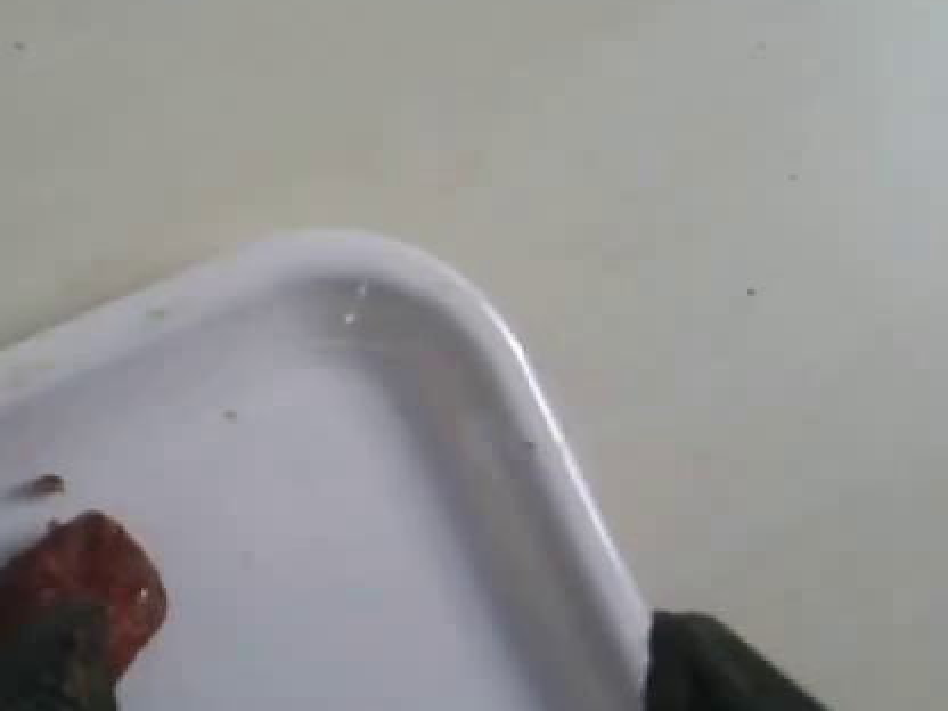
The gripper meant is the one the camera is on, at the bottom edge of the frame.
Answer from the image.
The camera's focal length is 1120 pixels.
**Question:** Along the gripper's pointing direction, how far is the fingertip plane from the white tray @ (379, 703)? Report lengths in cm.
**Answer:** approx. 3.9 cm

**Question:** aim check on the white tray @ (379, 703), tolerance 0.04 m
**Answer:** yes

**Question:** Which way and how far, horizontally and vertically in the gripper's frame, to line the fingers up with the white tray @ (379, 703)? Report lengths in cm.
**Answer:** left by 0.2 cm / down by 3.0 cm

